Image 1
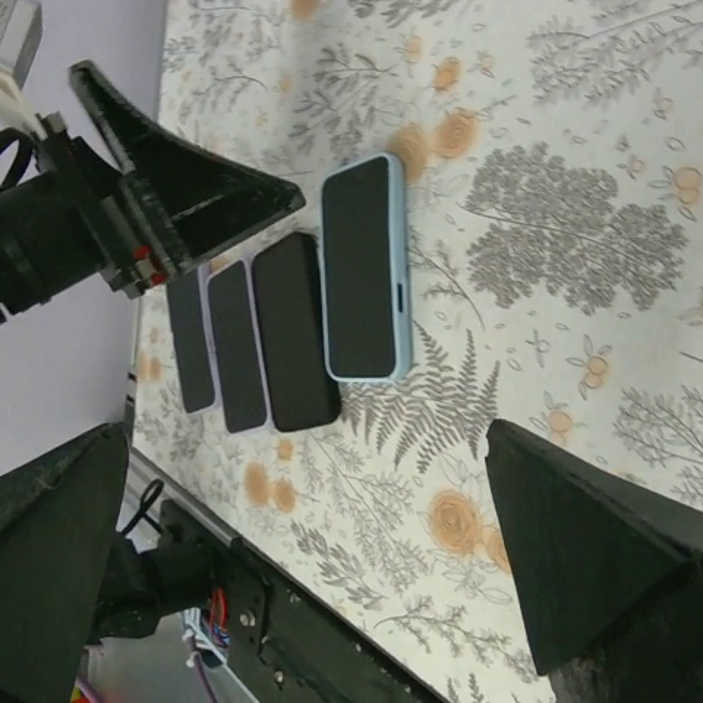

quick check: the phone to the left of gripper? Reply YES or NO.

NO

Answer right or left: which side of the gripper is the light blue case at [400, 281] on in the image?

right

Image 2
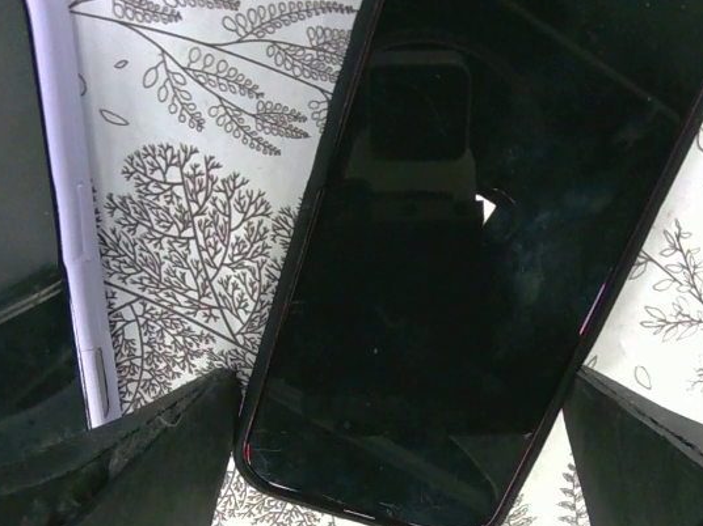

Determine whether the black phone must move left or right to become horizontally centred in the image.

left

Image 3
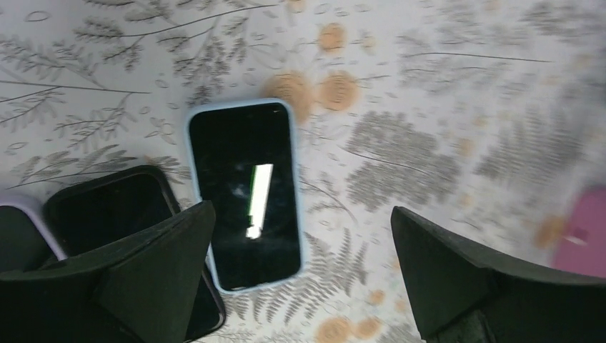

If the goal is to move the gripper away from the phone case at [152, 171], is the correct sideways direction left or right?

right

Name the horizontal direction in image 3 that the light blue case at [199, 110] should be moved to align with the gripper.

right

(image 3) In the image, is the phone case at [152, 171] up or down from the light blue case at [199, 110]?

down

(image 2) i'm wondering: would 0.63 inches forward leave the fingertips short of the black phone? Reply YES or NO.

YES

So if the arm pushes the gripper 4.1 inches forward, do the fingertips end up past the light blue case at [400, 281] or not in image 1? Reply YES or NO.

NO

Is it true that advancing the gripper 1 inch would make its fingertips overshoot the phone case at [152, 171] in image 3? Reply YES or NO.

NO

